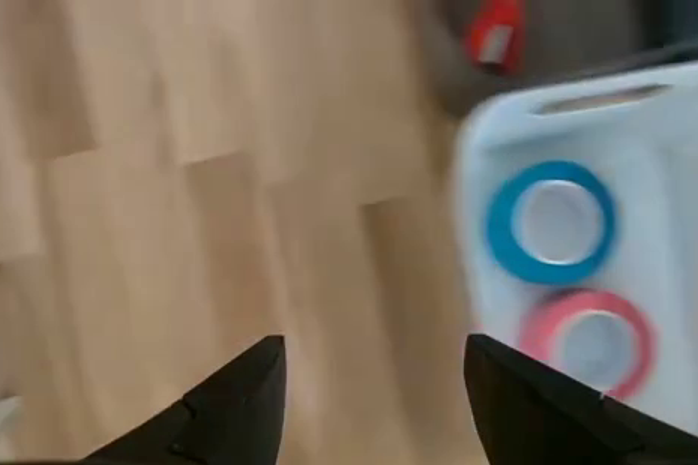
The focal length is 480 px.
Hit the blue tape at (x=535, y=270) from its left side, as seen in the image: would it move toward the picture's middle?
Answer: no
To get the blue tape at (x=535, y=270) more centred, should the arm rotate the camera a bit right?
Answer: yes
